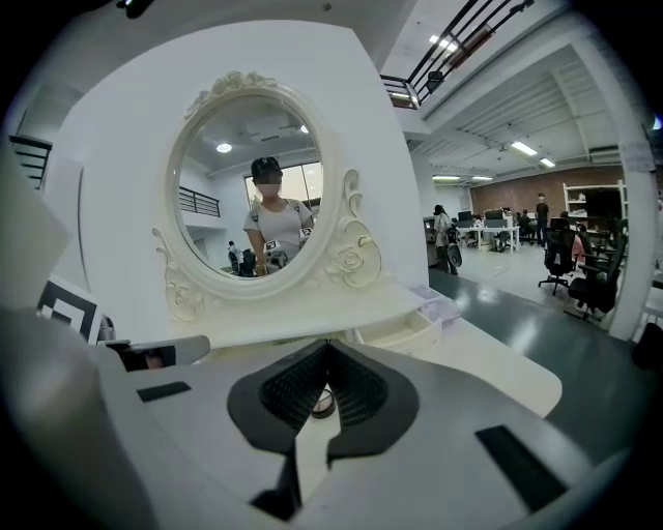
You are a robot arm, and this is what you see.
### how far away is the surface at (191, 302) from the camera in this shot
36.5 centimeters

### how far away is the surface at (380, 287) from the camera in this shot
41.4 centimeters

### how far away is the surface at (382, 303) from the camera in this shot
33.2 centimeters

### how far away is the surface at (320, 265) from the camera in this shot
39.5 centimeters

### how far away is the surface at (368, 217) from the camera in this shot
41.6 centimeters

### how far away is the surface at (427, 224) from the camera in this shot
312.9 centimeters

